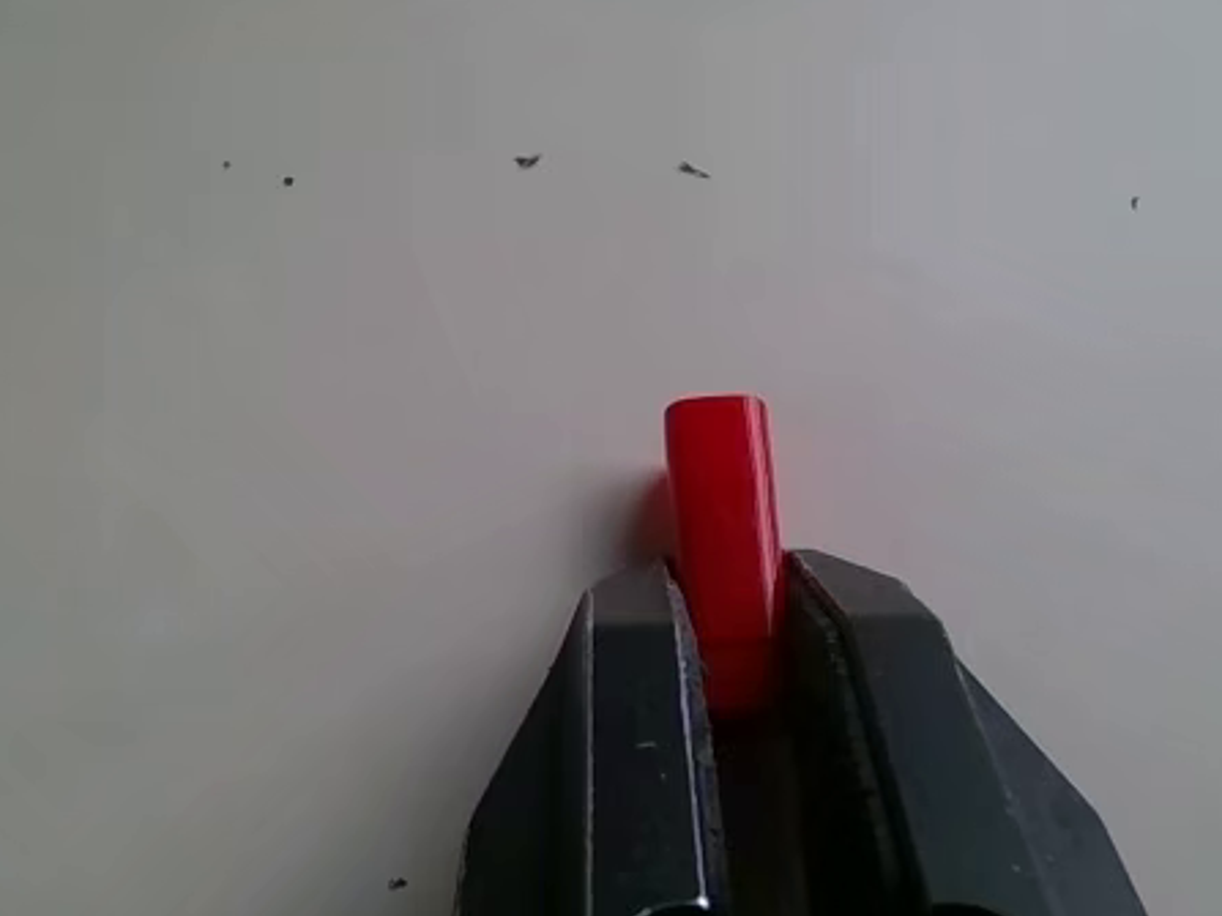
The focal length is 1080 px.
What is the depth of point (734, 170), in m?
0.139
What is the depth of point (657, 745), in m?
0.068
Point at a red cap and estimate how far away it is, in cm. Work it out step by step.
Position in the image: (720, 436)
Opposite edges: (712, 398), (744, 711)
Size in the image = √((744 − 712)² + (711 − 398)²) = 315 px
Physical size ≈ 2.9 cm
Depth = focal length × physical size / size in the image = 1080 × 2.9 / 315 = 9.9 cm
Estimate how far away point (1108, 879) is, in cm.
6.3
